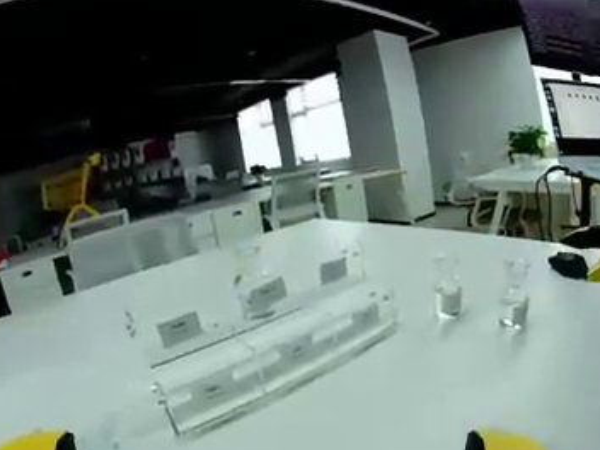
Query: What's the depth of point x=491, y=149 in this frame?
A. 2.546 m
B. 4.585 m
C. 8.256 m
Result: B
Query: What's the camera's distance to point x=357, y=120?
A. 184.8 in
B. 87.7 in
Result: A
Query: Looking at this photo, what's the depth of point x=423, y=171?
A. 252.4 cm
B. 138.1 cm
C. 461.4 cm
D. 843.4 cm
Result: C
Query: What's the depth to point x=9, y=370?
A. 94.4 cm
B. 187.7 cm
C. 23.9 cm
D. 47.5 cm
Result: D
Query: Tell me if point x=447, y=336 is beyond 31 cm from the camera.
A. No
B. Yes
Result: B
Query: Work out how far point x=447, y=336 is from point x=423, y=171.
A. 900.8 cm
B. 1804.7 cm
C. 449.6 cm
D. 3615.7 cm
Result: C
